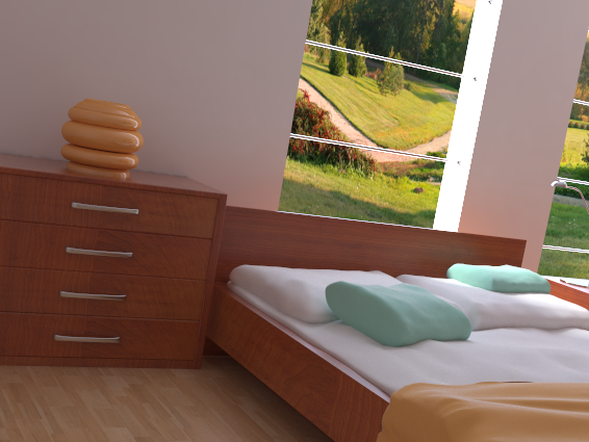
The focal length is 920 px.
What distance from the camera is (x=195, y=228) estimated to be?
10.2ft

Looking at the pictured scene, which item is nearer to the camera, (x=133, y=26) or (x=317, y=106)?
(x=133, y=26)

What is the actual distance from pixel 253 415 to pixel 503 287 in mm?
1168

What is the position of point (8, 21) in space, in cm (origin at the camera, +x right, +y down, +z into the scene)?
(-94, -66, 314)

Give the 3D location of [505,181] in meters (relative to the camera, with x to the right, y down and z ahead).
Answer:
(0.96, -0.18, 4.16)

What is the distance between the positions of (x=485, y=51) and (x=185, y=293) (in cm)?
180

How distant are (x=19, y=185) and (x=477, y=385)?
1494mm

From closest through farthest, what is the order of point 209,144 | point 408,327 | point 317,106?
point 408,327
point 209,144
point 317,106

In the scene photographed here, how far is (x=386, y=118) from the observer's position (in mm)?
6155

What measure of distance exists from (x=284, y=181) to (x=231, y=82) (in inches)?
98.6

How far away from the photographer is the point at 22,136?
10.6 feet

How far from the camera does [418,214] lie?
6.32 m

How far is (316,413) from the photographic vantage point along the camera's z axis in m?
2.54

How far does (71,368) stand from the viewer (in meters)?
3.00

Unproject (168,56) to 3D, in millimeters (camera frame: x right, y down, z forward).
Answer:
(-454, -592, 3394)

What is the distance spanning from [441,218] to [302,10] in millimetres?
1196

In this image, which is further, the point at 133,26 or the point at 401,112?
the point at 401,112

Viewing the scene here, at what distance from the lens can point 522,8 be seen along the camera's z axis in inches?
158

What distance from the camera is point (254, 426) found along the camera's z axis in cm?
272

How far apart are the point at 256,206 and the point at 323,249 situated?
0.33 meters

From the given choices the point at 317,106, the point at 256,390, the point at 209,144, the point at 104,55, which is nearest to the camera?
the point at 256,390

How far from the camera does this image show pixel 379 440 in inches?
88.1

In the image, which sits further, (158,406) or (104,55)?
(104,55)
